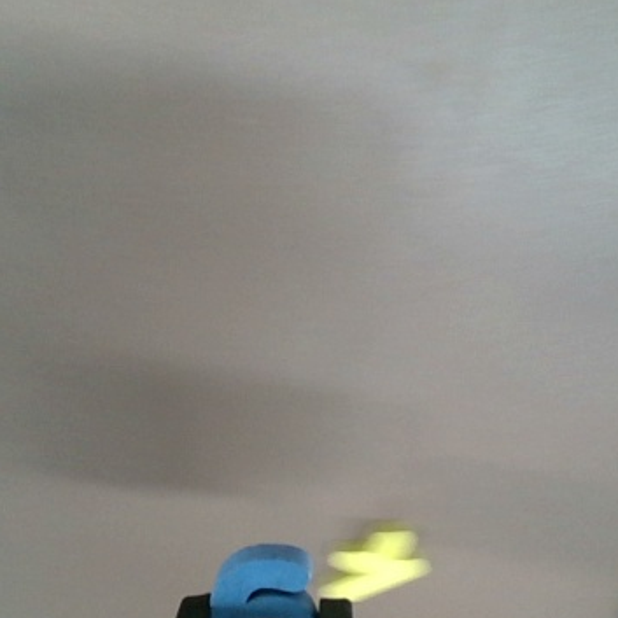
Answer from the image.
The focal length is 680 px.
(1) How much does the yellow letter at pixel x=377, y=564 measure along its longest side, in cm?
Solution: roughly 3.9 cm
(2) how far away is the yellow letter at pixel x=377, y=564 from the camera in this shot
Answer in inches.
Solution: roughly 9.9 in
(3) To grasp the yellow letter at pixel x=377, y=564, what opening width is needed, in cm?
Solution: roughly 2.2 cm
